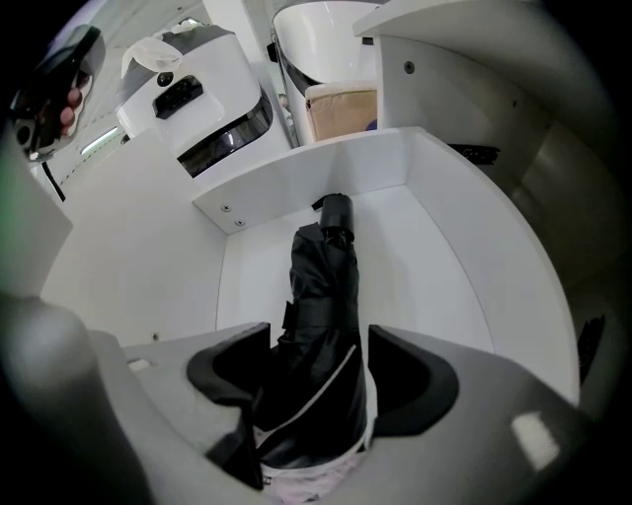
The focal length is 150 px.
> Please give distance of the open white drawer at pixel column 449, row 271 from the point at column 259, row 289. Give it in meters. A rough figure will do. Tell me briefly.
roughly 0.23 m
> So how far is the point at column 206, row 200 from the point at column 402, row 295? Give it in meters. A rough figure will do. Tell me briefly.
Around 0.27 m.
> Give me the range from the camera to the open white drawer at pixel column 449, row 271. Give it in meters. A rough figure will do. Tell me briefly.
Its depth is about 0.14 m.
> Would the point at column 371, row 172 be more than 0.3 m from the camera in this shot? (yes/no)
No.
